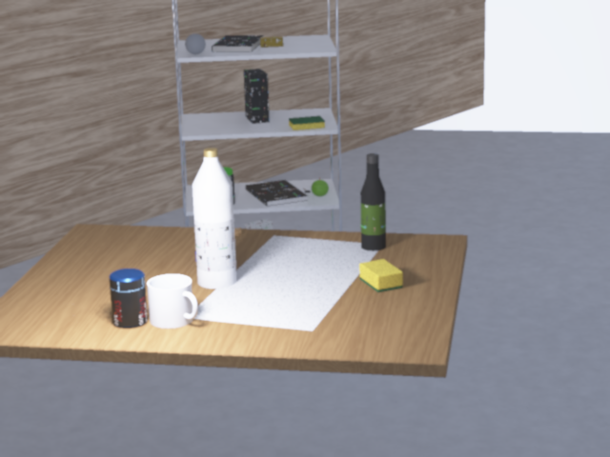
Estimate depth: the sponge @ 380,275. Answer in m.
2.99 m
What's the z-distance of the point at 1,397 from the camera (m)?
4.42 m
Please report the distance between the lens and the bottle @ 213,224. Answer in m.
3.00 m
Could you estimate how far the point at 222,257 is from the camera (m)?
3.02 m
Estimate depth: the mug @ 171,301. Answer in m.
2.81 m
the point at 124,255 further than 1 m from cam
yes
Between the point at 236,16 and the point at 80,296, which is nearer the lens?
the point at 80,296
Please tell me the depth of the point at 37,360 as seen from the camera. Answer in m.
4.69 m
